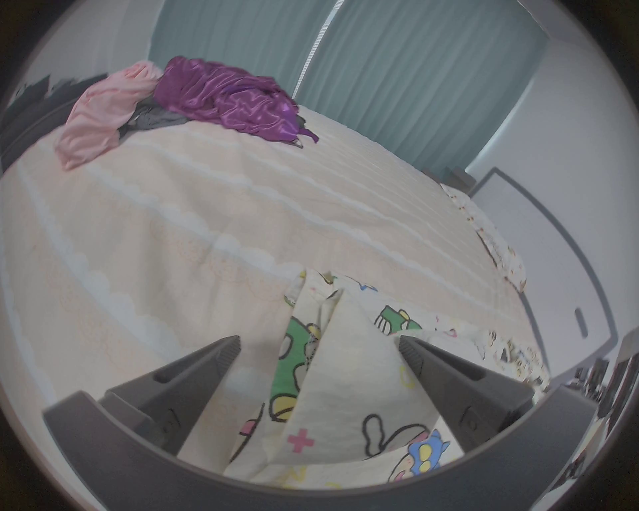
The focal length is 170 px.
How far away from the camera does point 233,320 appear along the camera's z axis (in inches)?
3.51

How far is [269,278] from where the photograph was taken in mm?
116

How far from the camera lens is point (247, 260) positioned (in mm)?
117

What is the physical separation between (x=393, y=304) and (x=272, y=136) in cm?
32.5

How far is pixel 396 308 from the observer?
0.119m

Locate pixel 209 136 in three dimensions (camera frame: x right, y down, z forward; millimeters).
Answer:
(-170, -186, 208)

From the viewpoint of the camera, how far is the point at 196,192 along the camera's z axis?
0.438 feet

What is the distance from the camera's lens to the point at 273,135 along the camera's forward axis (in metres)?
0.269

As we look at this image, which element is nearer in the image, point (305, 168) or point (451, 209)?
point (305, 168)

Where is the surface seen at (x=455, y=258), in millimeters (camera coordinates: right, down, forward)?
(279, 7, 293)

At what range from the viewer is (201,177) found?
148 mm

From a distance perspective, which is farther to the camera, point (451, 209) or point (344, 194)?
point (451, 209)

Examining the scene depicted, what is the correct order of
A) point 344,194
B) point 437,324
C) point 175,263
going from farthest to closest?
point 344,194, point 437,324, point 175,263

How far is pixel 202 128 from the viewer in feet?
0.711

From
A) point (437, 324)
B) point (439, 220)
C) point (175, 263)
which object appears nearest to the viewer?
point (175, 263)

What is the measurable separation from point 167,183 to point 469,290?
452mm

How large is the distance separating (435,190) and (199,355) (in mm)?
1070

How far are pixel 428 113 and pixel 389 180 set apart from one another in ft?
4.251

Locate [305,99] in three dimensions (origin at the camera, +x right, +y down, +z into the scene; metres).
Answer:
(-0.102, -1.190, 1.030)

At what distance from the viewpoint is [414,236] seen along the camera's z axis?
25.2 centimetres

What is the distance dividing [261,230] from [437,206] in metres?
0.649

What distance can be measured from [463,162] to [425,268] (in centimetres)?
185.9

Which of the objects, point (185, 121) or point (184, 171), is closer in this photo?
point (184, 171)
